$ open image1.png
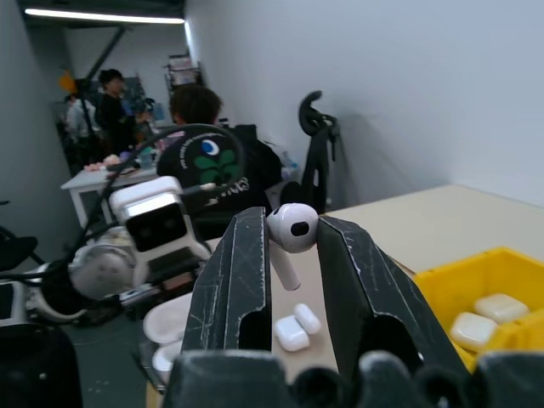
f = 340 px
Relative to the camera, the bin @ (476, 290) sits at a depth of 0.398 m.
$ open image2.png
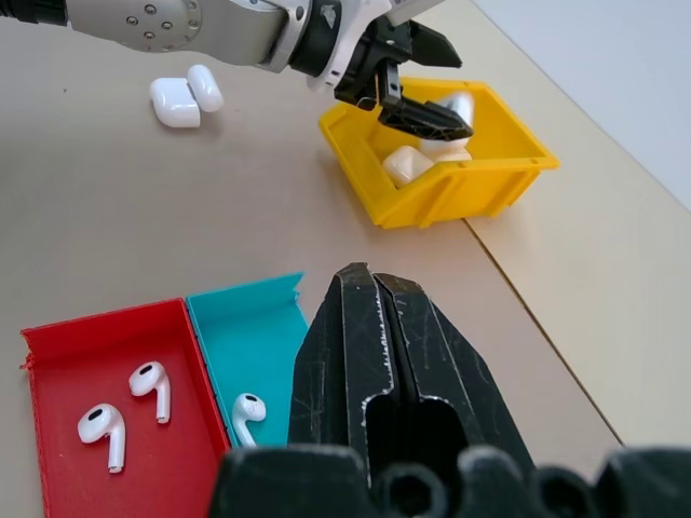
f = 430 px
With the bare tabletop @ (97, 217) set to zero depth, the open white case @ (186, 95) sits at 0.074 m.
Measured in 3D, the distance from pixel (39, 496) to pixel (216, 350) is 0.101 m.
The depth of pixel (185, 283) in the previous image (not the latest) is 0.289 m.
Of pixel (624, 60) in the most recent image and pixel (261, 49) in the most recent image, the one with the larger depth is pixel (624, 60) in the most recent image.
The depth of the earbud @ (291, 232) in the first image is 0.096 m.
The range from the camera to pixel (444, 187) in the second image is 0.332 m.
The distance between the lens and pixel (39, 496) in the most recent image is 0.184 m.
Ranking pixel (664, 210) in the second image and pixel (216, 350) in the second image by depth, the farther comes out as pixel (664, 210) in the second image.
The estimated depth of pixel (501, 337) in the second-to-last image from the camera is 0.281 m.
